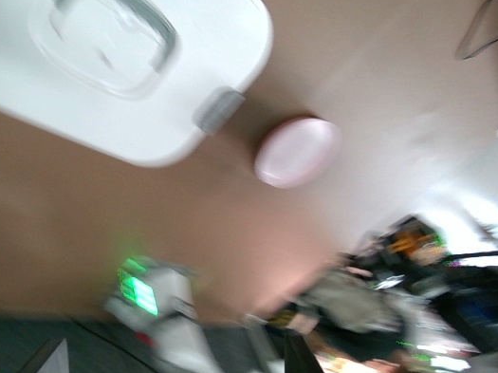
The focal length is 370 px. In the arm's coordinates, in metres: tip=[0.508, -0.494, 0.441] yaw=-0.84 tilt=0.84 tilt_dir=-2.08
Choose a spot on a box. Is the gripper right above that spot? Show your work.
Box: at (83, 59)
Where the gripper would land: (77, 45)
Gap right in the picture ≈ 0.003 m
Gap up in the picture ≈ -0.013 m
Picture right, in the arm's axes = (cos(yaw), sin(yaw)) = (cos(-0.84), sin(-0.84)) = (0.667, -0.745)
Picture up, in the arm's axes = (-sin(yaw), cos(yaw)) = (0.745, 0.667)
Move = gap right × picture right + gap up × picture up = 0.003 × (0.667, -0.745) + (-0.013) × (0.745, 0.667) = (-0.008, -0.011) m
New position = tip + move = (0.508, -0.494) + (-0.008, -0.011) = (0.500, -0.505) m
Length of the move = √((-0.008)² + (-0.011)²) = 0.014 m
Lined up (within 0.02 m)? 0.014 < 0.02, so yes
